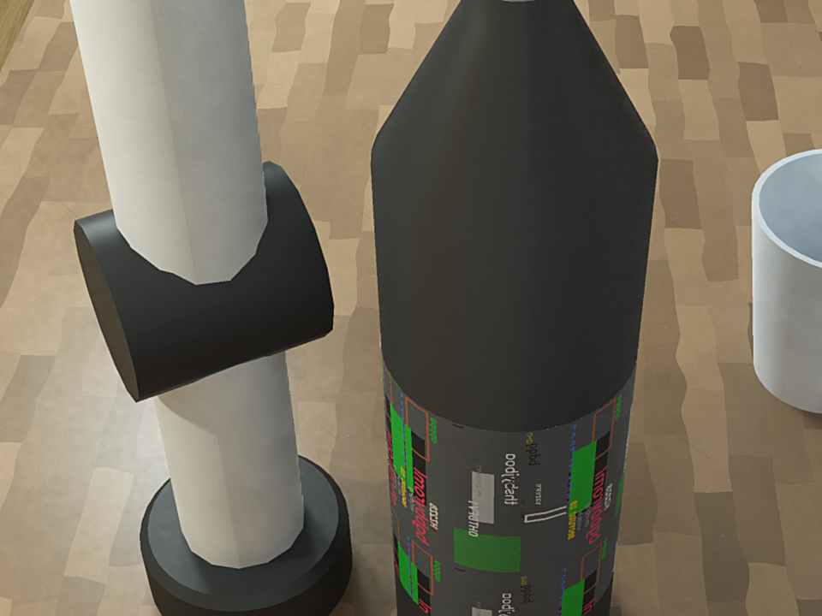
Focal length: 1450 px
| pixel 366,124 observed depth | 857 mm |
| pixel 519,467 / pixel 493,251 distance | 93 mm |
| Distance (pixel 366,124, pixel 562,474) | 415 mm |
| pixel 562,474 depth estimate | 483 mm |
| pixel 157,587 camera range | 583 mm |
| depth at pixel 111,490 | 654 mm |
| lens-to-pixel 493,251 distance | 414 mm |
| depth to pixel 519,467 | 476 mm |
